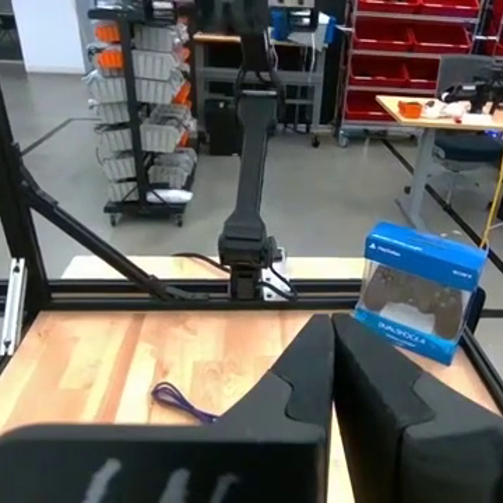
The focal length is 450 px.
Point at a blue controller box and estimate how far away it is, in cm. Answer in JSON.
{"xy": [424, 267], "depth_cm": 64.6}
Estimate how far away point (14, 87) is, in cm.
526.4
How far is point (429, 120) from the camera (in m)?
2.320
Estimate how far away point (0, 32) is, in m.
5.432
